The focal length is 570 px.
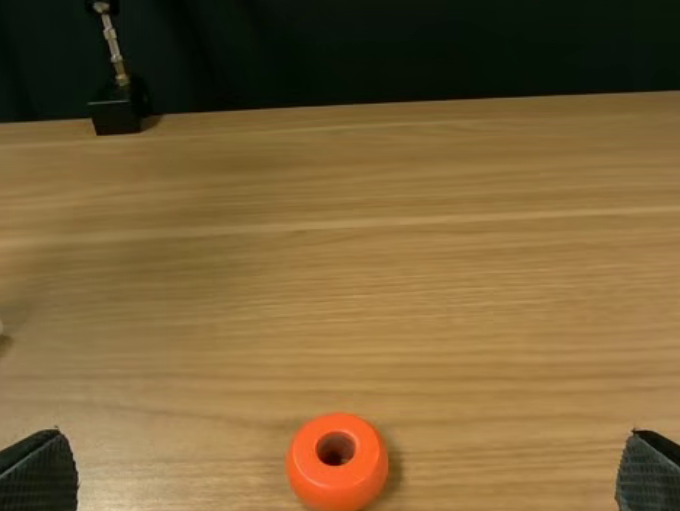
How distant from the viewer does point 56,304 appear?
36.2 centimetres

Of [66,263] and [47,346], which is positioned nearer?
[47,346]

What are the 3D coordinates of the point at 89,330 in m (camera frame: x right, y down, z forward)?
(-0.150, 0.045, 0.339)

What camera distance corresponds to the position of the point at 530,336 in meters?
0.316

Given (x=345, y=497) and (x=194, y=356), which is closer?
(x=345, y=497)

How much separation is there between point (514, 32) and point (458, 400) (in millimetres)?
512

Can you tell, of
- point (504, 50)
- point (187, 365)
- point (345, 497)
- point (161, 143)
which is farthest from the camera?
point (504, 50)

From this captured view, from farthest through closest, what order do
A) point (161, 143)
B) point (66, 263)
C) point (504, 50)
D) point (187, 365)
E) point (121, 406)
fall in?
1. point (504, 50)
2. point (161, 143)
3. point (66, 263)
4. point (187, 365)
5. point (121, 406)

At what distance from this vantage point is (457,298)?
1.133ft

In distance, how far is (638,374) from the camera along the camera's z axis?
11.45 inches

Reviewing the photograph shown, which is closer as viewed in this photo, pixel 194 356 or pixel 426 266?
pixel 194 356

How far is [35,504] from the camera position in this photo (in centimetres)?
8.5

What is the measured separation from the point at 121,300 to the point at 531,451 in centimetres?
25.7

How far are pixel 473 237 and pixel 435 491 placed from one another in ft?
0.648

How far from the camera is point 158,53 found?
69.5cm

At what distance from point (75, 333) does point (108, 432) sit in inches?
3.36

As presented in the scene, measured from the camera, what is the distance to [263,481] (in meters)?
0.254

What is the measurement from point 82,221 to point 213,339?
0.186m

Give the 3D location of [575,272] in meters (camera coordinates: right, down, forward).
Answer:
(0.151, 0.011, 0.360)

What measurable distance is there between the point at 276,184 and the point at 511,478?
0.303 metres

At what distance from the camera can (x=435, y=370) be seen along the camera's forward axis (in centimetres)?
30.1

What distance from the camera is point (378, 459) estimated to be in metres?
0.238

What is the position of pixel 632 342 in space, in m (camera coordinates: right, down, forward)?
(0.161, 0.048, 0.308)
